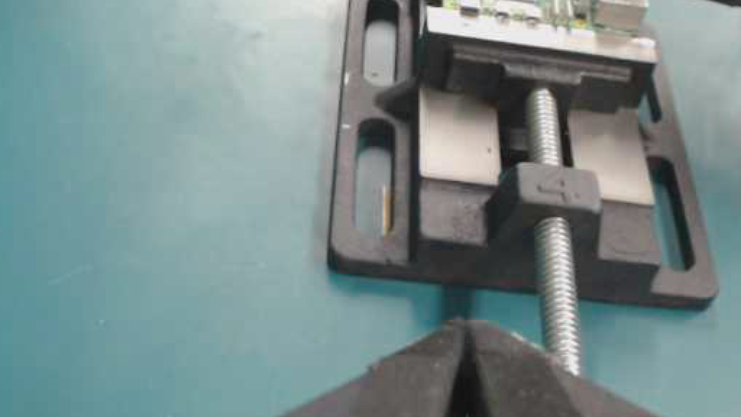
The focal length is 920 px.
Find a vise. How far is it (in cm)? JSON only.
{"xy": [423, 146], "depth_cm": 38.1}
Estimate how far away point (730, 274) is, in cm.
41.3
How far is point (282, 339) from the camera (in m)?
0.346
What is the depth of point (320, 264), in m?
0.372
